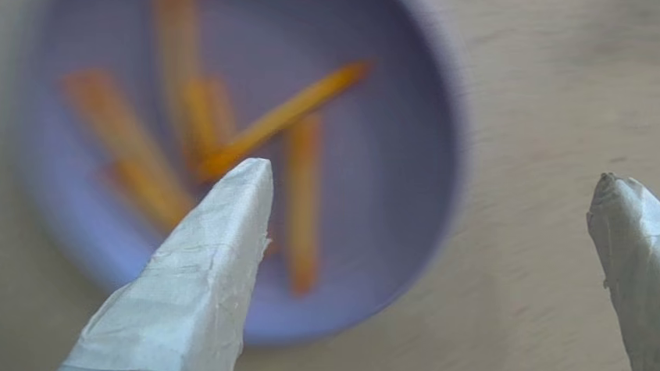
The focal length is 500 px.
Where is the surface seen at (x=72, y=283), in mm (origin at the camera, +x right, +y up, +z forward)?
(-144, -55, 296)

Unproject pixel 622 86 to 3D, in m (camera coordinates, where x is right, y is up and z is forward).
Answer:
(0.133, 0.046, 0.218)

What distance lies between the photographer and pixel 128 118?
254 millimetres

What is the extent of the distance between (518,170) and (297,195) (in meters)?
0.109

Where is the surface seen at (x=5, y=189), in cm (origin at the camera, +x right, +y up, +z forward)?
(-16.8, -0.3, 28.0)

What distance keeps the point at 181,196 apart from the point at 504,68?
6.67 inches

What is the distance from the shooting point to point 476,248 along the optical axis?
0.252 metres

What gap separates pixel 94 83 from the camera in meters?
0.246

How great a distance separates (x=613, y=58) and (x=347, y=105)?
0.122m

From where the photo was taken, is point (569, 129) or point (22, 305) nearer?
point (569, 129)

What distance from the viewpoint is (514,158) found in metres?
0.235

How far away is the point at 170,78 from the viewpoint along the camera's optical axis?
24.3 centimetres

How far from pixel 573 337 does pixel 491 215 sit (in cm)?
8.7

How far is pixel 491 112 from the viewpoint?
0.755 feet

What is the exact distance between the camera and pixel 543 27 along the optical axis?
0.710 ft

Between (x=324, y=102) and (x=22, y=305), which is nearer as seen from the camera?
(x=324, y=102)

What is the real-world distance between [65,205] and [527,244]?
0.230 m

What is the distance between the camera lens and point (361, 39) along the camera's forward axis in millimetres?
223

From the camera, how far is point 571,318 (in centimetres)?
25.5
